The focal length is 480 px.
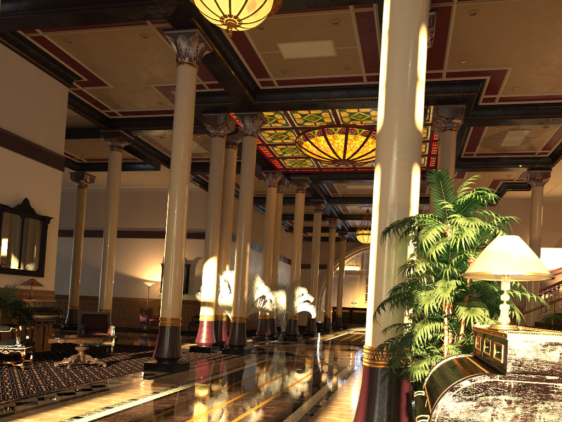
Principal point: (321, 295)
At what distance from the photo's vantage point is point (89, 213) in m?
21.9

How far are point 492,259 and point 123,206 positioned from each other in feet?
72.3

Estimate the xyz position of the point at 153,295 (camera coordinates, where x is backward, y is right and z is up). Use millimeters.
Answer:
(-21151, -7299, 34)

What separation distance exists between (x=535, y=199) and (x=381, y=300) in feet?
45.1

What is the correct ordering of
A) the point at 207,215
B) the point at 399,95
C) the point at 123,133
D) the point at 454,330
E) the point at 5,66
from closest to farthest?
1. the point at 454,330
2. the point at 399,95
3. the point at 5,66
4. the point at 207,215
5. the point at 123,133

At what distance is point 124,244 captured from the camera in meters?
21.5

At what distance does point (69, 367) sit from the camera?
25.9 feet

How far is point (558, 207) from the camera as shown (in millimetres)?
20150

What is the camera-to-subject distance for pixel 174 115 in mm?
8350

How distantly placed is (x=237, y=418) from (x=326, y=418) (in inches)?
37.6

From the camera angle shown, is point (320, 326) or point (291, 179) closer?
point (291, 179)

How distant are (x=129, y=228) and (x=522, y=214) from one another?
17.3 metres

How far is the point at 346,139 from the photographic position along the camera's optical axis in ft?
42.9

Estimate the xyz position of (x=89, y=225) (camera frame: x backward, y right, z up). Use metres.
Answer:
(-21.88, -10.54, 3.23)

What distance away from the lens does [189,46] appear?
829 centimetres

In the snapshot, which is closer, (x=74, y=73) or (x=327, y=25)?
(x=327, y=25)

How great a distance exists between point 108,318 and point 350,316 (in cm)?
2053

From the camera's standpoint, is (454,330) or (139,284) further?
(139,284)

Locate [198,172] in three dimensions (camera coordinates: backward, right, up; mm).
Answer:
(-17202, -4375, 4440)

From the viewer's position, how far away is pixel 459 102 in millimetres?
10596

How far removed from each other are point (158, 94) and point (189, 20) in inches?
158

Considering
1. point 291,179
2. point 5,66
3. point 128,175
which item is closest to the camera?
point 5,66

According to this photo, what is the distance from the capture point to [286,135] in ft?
45.7
